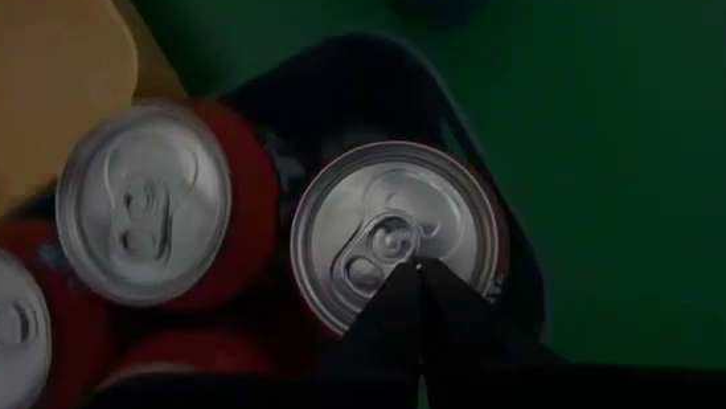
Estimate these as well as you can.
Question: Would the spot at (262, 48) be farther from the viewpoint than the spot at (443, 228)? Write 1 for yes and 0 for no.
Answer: 1

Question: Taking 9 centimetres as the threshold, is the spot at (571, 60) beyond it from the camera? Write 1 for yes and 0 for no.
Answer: 1

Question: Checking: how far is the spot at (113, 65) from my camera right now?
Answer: 23.4 centimetres.

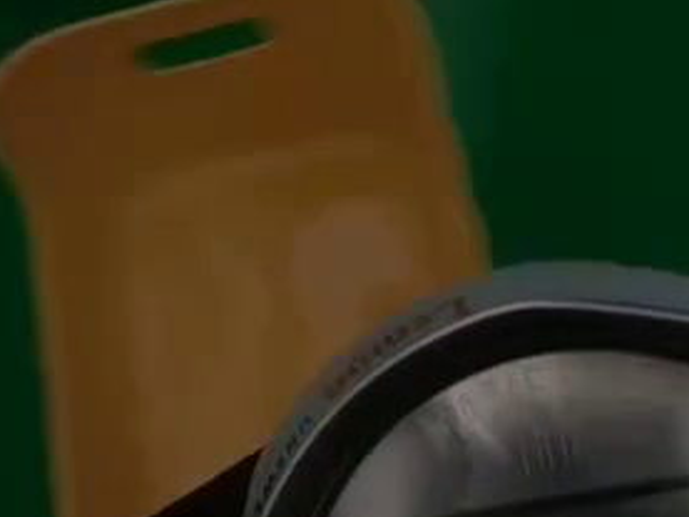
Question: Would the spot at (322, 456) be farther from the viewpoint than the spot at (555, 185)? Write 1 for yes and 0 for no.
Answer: 0

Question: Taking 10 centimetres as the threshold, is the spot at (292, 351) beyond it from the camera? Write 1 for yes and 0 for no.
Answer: 1

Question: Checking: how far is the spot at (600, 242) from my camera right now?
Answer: 31.3 centimetres.

